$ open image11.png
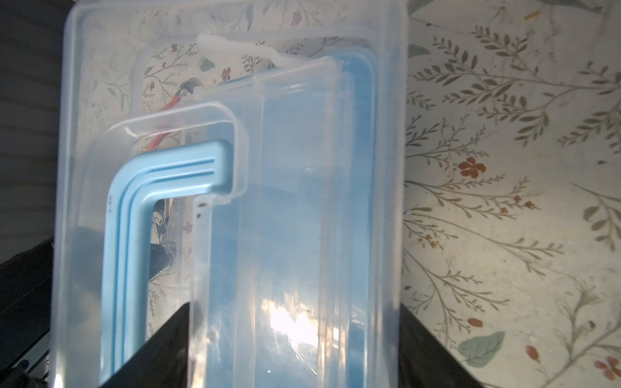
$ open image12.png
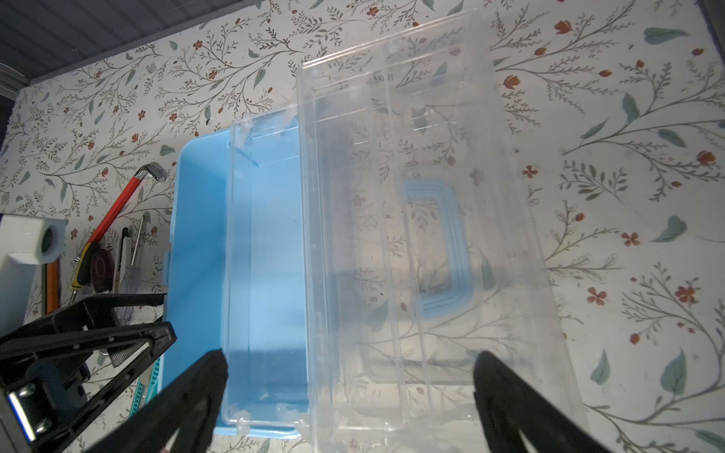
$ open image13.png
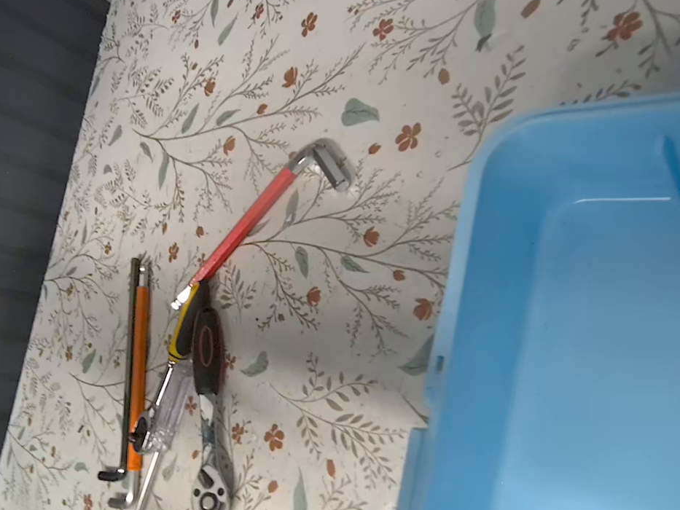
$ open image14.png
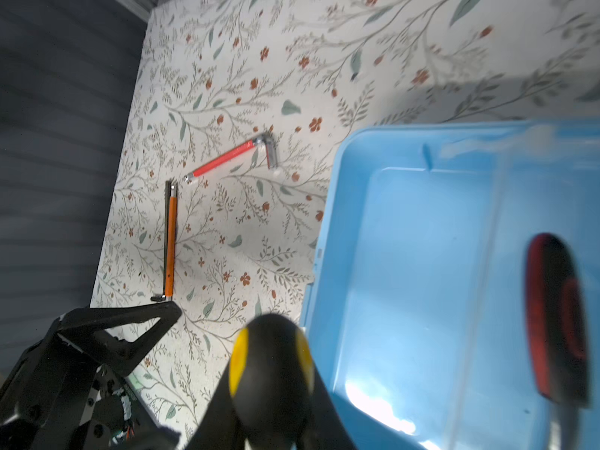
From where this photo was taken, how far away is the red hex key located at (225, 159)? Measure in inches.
14.1 inches

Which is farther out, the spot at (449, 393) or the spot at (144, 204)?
The spot at (144, 204)

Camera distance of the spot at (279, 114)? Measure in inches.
12.7 inches

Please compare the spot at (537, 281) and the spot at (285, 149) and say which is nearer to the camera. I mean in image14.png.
The spot at (537, 281)

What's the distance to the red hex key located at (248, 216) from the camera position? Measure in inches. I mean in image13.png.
14.8 inches

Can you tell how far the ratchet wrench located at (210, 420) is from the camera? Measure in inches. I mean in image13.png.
14.2 inches

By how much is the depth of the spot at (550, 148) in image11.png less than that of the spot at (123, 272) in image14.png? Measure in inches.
13.2 inches

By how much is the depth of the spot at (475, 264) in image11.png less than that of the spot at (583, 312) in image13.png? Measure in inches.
2.5 inches

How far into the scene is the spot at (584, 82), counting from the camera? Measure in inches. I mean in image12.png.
9.9 inches

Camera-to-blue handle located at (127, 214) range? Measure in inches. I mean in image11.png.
3.2 inches

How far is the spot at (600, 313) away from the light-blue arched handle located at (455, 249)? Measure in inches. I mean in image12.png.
4.7 inches

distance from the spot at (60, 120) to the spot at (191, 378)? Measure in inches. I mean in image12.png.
27.7 inches

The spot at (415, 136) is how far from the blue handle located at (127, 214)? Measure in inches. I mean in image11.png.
7.6 inches

